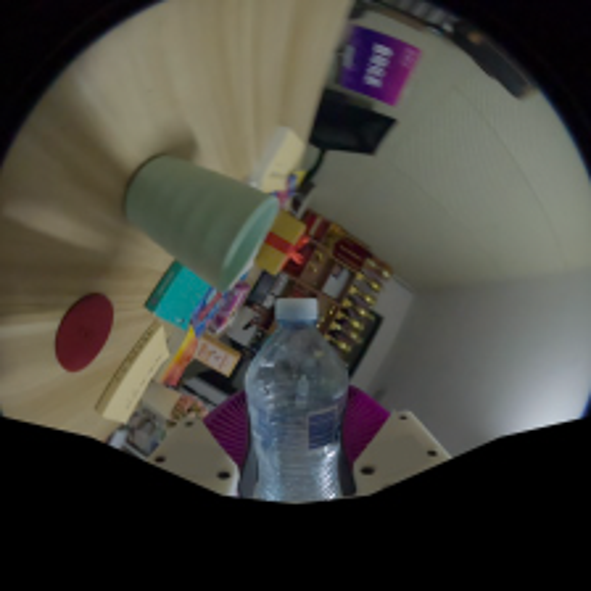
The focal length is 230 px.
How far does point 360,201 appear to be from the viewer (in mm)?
2473

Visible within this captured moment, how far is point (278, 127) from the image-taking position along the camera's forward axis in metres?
0.317

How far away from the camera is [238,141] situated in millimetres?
244

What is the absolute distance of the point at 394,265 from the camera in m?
3.409

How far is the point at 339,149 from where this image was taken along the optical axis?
4.763 feet

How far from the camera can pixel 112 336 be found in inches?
8.04

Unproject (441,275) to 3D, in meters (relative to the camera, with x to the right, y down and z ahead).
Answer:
(2.034, -0.260, 2.767)

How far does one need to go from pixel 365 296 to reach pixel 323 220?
1.356 meters

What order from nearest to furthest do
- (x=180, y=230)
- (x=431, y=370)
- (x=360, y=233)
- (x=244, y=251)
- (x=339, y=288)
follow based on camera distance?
(x=180, y=230), (x=244, y=251), (x=431, y=370), (x=360, y=233), (x=339, y=288)

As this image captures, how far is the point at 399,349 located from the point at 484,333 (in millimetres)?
1659

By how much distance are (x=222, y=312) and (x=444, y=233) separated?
91.73 inches

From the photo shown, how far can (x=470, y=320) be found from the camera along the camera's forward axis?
219.7cm

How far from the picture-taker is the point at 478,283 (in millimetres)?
2278

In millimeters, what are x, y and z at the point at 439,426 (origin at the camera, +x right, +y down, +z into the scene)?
(1546, 1433, 1816)

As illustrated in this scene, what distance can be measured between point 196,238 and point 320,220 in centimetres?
349.6

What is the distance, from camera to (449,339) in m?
2.442

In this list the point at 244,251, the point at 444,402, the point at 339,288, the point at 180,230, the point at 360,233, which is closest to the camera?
the point at 180,230

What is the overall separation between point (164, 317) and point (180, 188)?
0.803ft

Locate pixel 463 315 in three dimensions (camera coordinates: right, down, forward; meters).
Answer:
(2.137, 0.271, 2.386)

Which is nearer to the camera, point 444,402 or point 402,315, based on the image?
point 444,402

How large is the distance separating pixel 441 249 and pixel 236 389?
11.841ft

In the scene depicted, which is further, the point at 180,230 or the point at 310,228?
the point at 310,228

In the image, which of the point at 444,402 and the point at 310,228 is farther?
the point at 310,228
